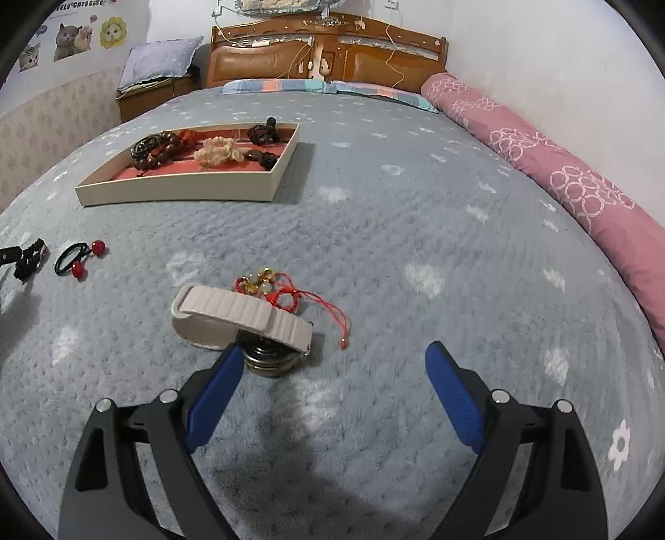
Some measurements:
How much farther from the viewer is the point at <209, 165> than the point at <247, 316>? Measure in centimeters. approximately 18.6 cm
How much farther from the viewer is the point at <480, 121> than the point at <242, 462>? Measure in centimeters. approximately 69.3 cm
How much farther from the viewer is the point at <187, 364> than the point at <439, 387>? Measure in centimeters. approximately 3.5 cm
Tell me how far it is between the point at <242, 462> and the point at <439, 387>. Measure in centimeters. approximately 9.8 cm
